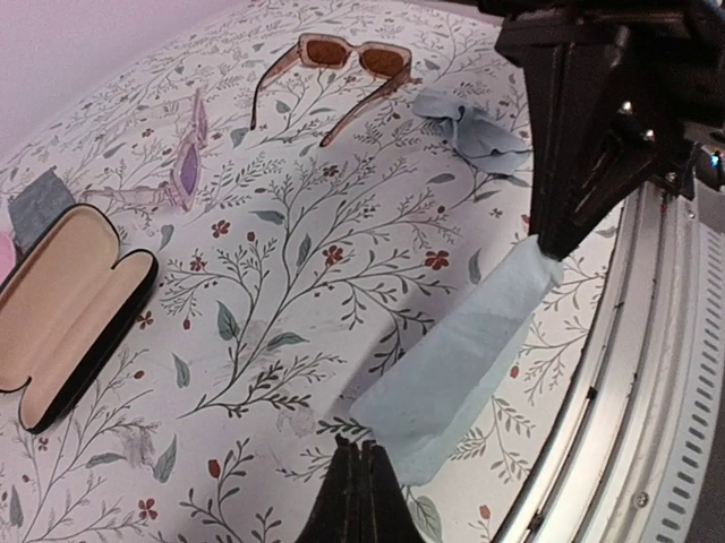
Looking through the camera, the spot at (482, 187) is about 12.1 inches away.
The depth at the spot at (591, 519) is 6.4 inches.
Along the camera's viewing axis, the spot at (259, 330) is 9.6 inches out.
